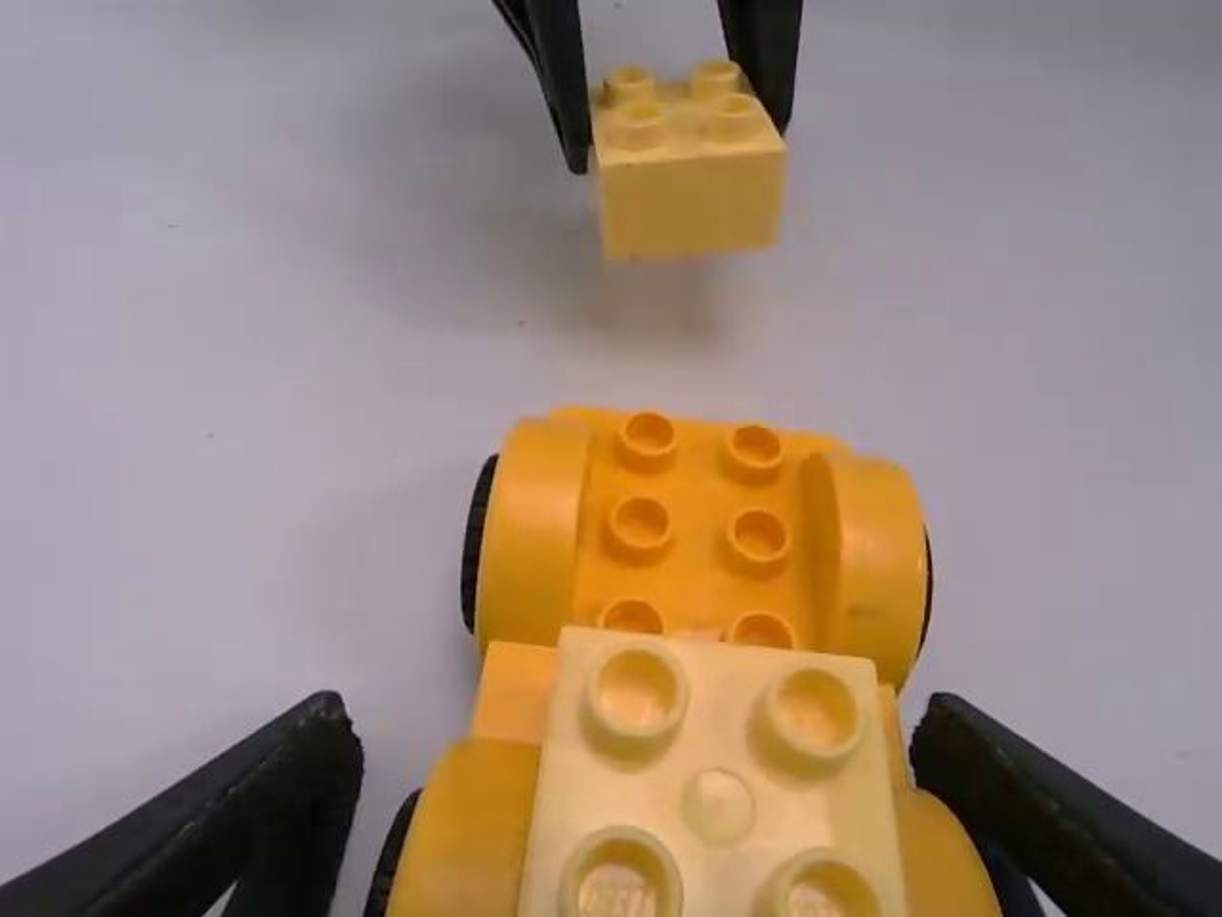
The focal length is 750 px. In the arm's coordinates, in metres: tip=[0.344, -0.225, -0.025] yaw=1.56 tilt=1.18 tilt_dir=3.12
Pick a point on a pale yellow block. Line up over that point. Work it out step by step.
Pale yellow block: at (716, 791)
Where the gripper would land: (631, 736)
Offset right in the image ~ 0.006 m
Offset up in the image ~ -0.015 m
Image right, in the arm's axes = (cos(yaw), sin(yaw)) = (cos(1.56), sin(1.56)) = (0.011, 1.000)
Image up, in the arm's axes = (-sin(yaw), cos(yaw)) = (-1.000, 0.011)
Move = offset right * image right + offset up * image up = 0.006 * (0.011, 1.000) + (-0.015) * (-1.000, 0.011) = (0.015, 0.006) m
Target = tip + move = (0.344, -0.225) + (0.015, 0.006) = (0.359, -0.219) m
Length of the move = sqrt(0.015**2 + 0.006**2) = 0.016 m
Already lined up (within 0.02 m)? 0.016 < 0.02, so yes
